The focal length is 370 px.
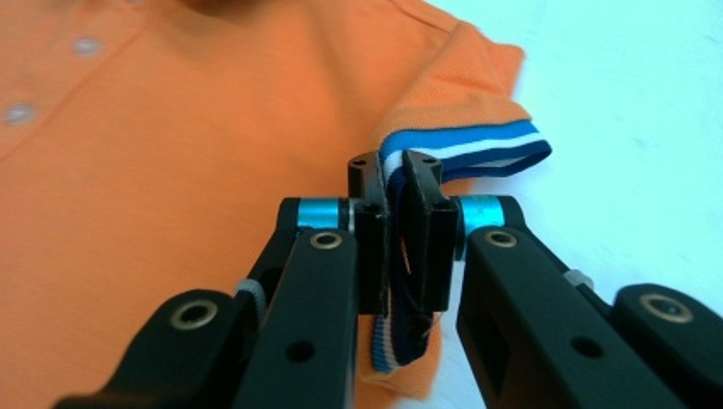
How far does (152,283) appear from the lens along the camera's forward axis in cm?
14.8

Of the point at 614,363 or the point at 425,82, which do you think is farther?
the point at 425,82

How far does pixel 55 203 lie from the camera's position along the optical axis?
16.3 cm

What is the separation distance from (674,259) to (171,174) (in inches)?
8.62

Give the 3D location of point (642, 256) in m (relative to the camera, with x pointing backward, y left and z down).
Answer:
(-0.152, -0.116, 0.022)

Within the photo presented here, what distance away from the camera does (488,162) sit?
15.3 centimetres

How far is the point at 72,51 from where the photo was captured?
0.195 m

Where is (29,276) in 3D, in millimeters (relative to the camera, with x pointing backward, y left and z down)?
(-149, 134, 29)

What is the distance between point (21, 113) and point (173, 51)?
3.01 inches

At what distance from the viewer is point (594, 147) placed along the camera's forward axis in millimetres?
176

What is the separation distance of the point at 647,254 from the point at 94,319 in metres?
0.223

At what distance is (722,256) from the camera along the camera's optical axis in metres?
0.152

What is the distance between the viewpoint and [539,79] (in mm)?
195

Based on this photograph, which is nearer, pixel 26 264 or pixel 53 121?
pixel 26 264

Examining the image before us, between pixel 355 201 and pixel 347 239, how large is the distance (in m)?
0.020

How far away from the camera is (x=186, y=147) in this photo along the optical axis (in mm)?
174

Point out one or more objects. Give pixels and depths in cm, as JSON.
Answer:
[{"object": "sleeve cuff", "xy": [476, 149], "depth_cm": 14.4}]

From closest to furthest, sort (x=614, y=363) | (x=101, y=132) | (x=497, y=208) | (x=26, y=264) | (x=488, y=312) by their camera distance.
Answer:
1. (x=614, y=363)
2. (x=488, y=312)
3. (x=497, y=208)
4. (x=26, y=264)
5. (x=101, y=132)
